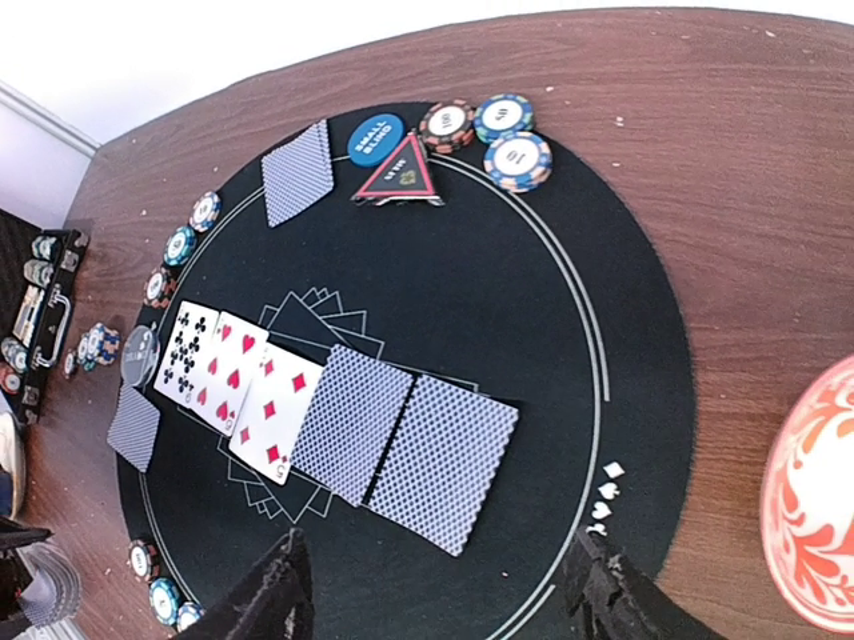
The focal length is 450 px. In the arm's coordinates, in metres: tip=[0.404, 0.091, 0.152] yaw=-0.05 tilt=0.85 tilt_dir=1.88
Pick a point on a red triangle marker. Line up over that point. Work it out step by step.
Red triangle marker: at (402, 179)
Going straight down, the gripper lands at: (543, 513)
Gap right in the image ~ -0.071 m
Gap up in the image ~ 0.211 m
Image right, in the arm's axes = (cos(yaw), sin(yaw)) = (cos(-0.05), sin(-0.05)) = (0.999, -0.050)
Image up, in the arm's axes = (-sin(yaw), cos(yaw)) = (0.050, 0.999)
Move = gap right * image right + gap up * image up = -0.071 * (0.999, -0.050) + 0.211 * (0.050, 0.999) = (-0.060, 0.214) m
New position = tip + move = (0.404, 0.091) + (-0.060, 0.214) = (0.344, 0.305) m
Length of the move = sqrt((-0.060)**2 + 0.214**2) = 0.222 m
Lined up before moving (within 0.02 m)? 0.222 >= 0.02, so no
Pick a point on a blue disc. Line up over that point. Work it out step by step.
Blue disc: at (378, 136)
Going straight down, the gripper lands at: (543, 513)
Gap right in the image ~ -0.094 m
Gap up in the image ~ 0.265 m
Image right, in the arm's axes = (cos(yaw), sin(yaw)) = (cos(-0.05), sin(-0.05)) = (0.999, -0.050)
Image up, in the arm's axes = (-sin(yaw), cos(yaw)) = (0.050, 0.999)
Move = gap right * image right + gap up * image up = -0.094 * (0.999, -0.050) + 0.265 * (0.050, 0.999) = (-0.081, 0.269) m
New position = tip + move = (0.404, 0.091) + (-0.081, 0.269) = (0.323, 0.360) m
Length of the move = sqrt((-0.081)**2 + 0.269**2) = 0.281 m
Lined up before moving (within 0.02 m)? 0.281 >= 0.02, so no
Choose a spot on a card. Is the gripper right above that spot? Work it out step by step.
Card: at (286, 380)
Going straight down, the gripper lands at: (543, 513)
Gap right in the image ~ -0.163 m
Gap up in the image ~ 0.085 m
Image right, in the arm's axes = (cos(yaw), sin(yaw)) = (cos(-0.05), sin(-0.05)) = (0.999, -0.050)
Image up, in the arm's axes = (-sin(yaw), cos(yaw)) = (0.050, 0.999)
Move = gap right * image right + gap up * image up = -0.163 * (0.999, -0.050) + 0.085 * (0.050, 0.999) = (-0.159, 0.093) m
New position = tip + move = (0.404, 0.091) + (-0.159, 0.093) = (0.245, 0.184) m
Length of the move = sqrt((-0.159)**2 + 0.093**2) = 0.184 m
Lined up (within 0.02 m)? 0.184 >= 0.02, so no
